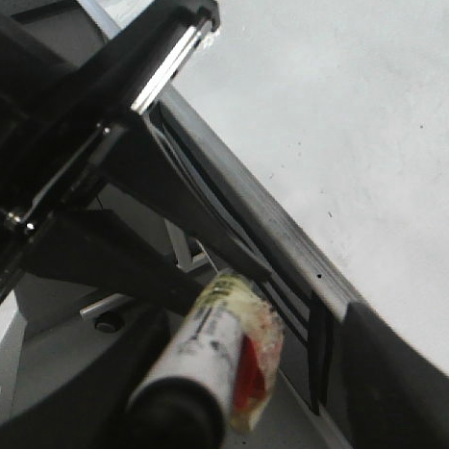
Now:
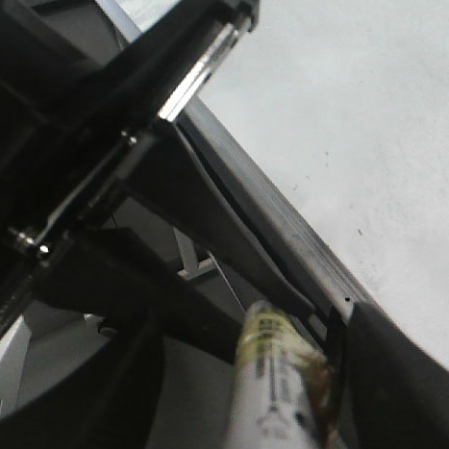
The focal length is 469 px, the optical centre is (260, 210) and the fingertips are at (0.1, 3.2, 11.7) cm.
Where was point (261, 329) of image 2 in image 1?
[214, 287]
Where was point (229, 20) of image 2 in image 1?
[192, 24]
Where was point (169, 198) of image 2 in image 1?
[144, 183]
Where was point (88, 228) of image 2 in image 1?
[71, 209]
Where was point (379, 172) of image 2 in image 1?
[346, 159]
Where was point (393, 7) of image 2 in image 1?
[356, 6]
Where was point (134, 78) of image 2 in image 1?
[106, 77]
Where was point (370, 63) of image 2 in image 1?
[337, 60]
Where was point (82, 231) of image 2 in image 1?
[65, 211]
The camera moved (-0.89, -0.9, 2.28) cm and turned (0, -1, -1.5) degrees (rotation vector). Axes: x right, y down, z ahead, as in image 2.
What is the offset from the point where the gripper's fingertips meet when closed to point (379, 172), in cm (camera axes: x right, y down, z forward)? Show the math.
Same point in image 1: (346, 159)
Lens distortion: small
Corrected for the turn = (346, 159) rotated by (0, 1, 1.5) degrees = (356, 161)
Shift in x = 356 - 379 = -23 px
Pixels from centre = 356 - 260 = 96 px
Depth = (focal length · move right - pixels from centre · move ahead) / shift = (469 · (-0.89) - 96 · 2.28) / (-23) = (-417.41 - 218.88) / (-23) = -636.29 / (-23) = 27.7 cm
Right of the camera = (x - centre x) · depth / focal length = (379 - 260) · 27.7 / 469 = 7.0 cm
Down from the camera = (y - centre y) · depth / focal length = (172 - 210) · 27.7 / 469 = -2.2 cm
Offset = (right, down, depth) - fingertips = (7.0, -2.2, 27.7) - (0.1, 3.2, 11.7) = (6.9, -5.4, 16.0) cm
Would the fingertips close on that exact spot? no
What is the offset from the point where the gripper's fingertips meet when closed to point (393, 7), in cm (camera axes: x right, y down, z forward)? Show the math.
Same point in image 1: (356, 6)
Lens distortion: small
Corrected for the turn = (356, 6) rotated by (0, 1, 1.5) degrees = (370, 8)
Shift in x = 370 - 393 = -23 px
Pixels from centre = 370 - 260 = 110 px
Depth = (focal length · move right - pixels from centre · move ahead) / shift = (469 · (-0.89) - 110 · 2.28) / (-23) = (-417.41 - 250.8) / (-23) = -668.21 / (-23) = 29.1 cm
Right of the camera ≈ 8.1 cm
Down from the camera ≈ -12.4 cm
Offset = (right, down, depth) - fingertips = (8.1, -12.4, 29.1) - (0.1, 3.2, 11.7) = (8.0, -15.6, 17.4) cm
Would the fingertips close on that exact spot? no
